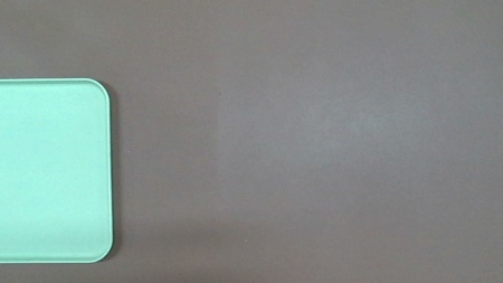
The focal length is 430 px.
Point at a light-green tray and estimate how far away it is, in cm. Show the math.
Pixel: (10, 156)
Endpoints: (10, 79), (10, 262)
Apparent size = 262 - 79 = 183 px
Actual size ≈ 26.9 cm
Distance = focal length · actual size / apparent size = 430 · 26.9 / 183 = 63.2 cm
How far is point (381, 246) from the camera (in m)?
0.64
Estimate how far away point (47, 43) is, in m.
0.62
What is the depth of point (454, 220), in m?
0.64
